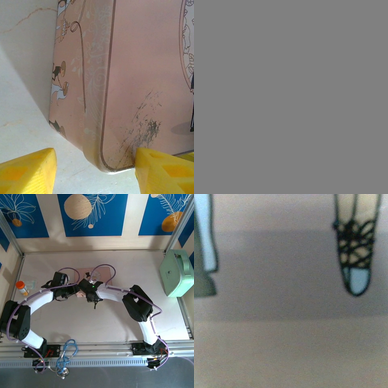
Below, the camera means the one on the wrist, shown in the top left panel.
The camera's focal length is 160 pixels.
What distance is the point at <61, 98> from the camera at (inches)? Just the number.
5.1
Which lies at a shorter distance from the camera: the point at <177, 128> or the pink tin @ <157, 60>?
pink tin @ <157, 60>
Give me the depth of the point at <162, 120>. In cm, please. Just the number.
11.5
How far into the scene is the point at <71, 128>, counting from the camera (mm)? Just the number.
114
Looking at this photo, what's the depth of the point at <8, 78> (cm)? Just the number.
12.7
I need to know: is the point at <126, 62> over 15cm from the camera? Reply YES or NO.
NO.
